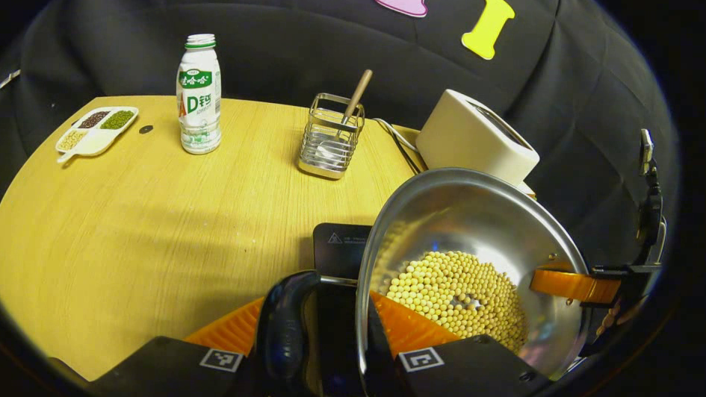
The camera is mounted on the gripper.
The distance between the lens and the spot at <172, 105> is 14.7 inches.
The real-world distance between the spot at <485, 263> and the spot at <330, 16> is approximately 24.4 inches.
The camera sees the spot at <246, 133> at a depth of 15.1 inches.
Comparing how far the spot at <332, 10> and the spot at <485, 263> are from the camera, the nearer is the spot at <485, 263>.
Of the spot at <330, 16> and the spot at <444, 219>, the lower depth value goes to the spot at <444, 219>.
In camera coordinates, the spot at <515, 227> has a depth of 9.6 inches.
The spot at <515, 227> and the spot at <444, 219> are 4.3 inches apart.
